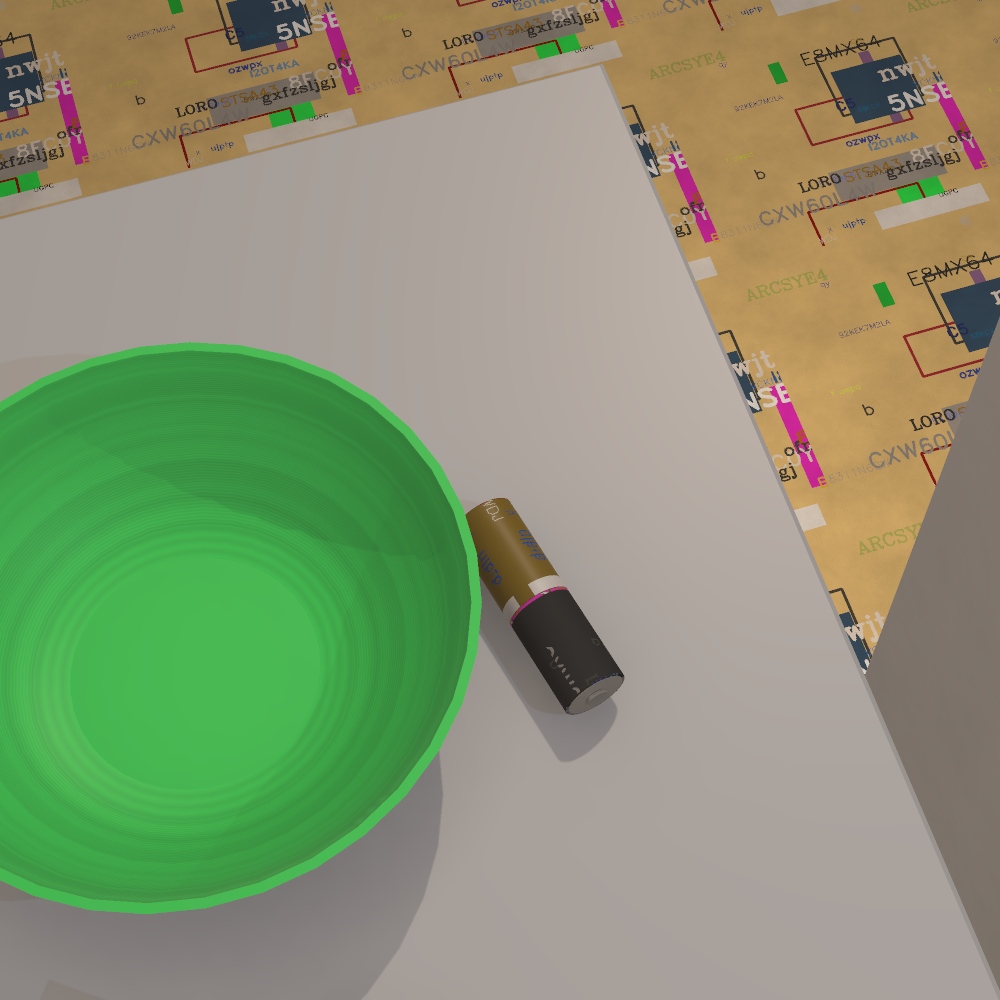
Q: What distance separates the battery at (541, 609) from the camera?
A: 23.6 inches
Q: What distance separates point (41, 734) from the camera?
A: 23.6 inches
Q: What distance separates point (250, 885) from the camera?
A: 20.9 inches
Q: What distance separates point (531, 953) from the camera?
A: 22.5 inches
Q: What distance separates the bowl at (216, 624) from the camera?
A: 24.4 inches
